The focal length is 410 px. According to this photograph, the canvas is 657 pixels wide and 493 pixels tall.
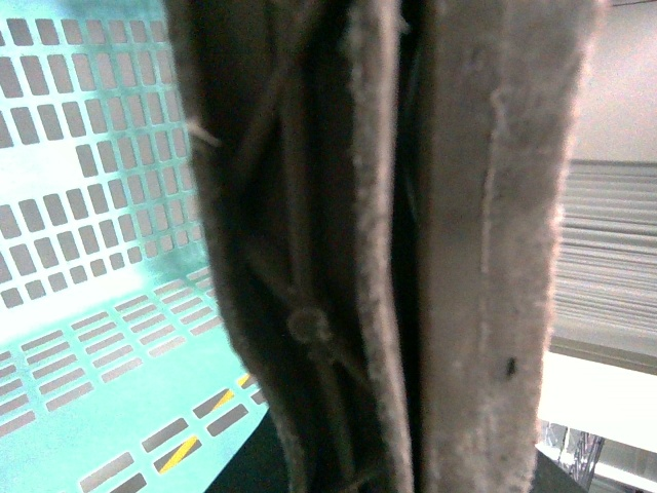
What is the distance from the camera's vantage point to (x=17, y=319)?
0.270 m

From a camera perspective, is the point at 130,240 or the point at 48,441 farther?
the point at 130,240

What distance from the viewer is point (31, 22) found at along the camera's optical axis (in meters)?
0.227

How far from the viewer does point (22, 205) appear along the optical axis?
0.250 metres

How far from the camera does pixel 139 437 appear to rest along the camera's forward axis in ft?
0.733

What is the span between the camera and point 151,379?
0.255 metres

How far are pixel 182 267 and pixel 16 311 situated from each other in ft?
0.372

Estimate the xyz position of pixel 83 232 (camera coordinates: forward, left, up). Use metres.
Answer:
(0.281, 0.169, 0.014)

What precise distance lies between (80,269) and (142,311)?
5.1 centimetres

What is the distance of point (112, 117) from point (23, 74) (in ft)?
0.163

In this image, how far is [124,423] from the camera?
0.230 m

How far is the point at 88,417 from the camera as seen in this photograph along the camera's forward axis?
23.2 centimetres

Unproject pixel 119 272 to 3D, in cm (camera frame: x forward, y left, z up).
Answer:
(30.7, 15.7, -1.5)

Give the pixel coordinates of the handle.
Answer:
(278,257)

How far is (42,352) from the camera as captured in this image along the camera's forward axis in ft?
0.877
